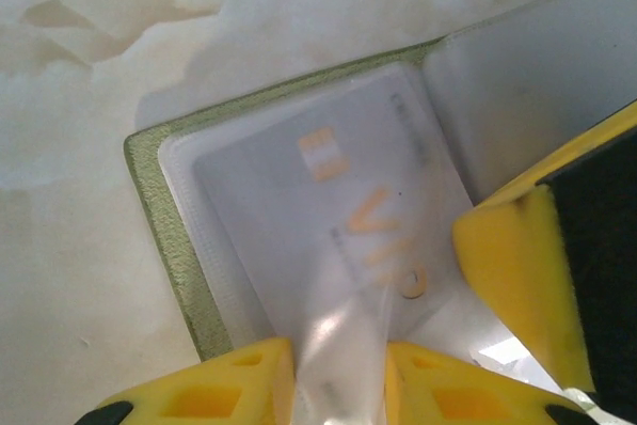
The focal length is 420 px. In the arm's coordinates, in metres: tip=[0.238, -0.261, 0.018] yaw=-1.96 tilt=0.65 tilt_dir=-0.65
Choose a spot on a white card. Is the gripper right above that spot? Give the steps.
White card: at (320, 216)
Spot straight below the gripper: (336, 360)
Offset right in the picture ≈ -0.004 m
Offset up in the picture ≈ 0.033 m
Picture right, in the arm's axes = (cos(yaw), sin(yaw)) = (cos(-1.96), sin(-1.96)) = (-0.379, -0.925)
Picture up, in the arm's axes = (-sin(yaw), cos(yaw)) = (0.925, -0.379)
Move = offset right * picture right + offset up * picture up = -0.004 * (-0.379, -0.925) + 0.033 * (0.925, -0.379) = (0.032, -0.009) m
Target = tip + move = (0.238, -0.261) + (0.032, -0.009) = (0.270, -0.270) m
Distance to move = sqrt(0.032^2 + (-0.009)^2) = 0.033 m
Lined up (within 0.02 m)? 0.033 >= 0.02, so no
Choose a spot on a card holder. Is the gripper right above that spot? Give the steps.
Card holder: at (161, 227)
Spot straight below the gripper: (336, 360)
Offset right in the picture ≈ -0.040 m
Offset up in the picture ≈ 0.030 m
Picture right, in the arm's axes = (cos(yaw), sin(yaw)) = (cos(-1.96), sin(-1.96)) = (-0.379, -0.925)
Picture up, in the arm's axes = (-sin(yaw), cos(yaw)) = (0.925, -0.379)
Move = offset right * picture right + offset up * picture up = -0.040 * (-0.379, -0.925) + 0.030 * (0.925, -0.379) = (0.043, 0.026) m
Target = tip + move = (0.238, -0.261) + (0.043, 0.026) = (0.281, -0.235) m
Distance to move = sqrt(0.043^2 + 0.026^2) = 0.050 m
Lined up (within 0.02 m)? 0.050 >= 0.02, so no
